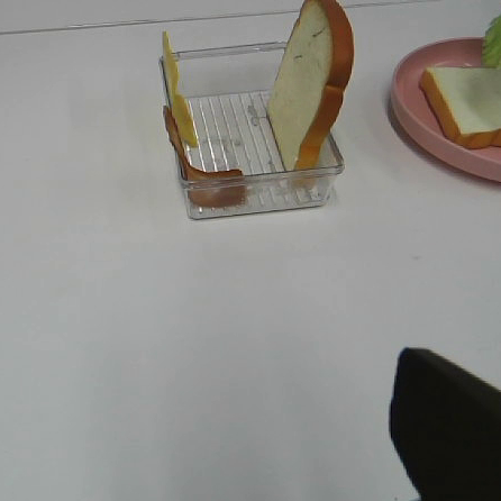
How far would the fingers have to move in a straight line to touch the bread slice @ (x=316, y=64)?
386 mm
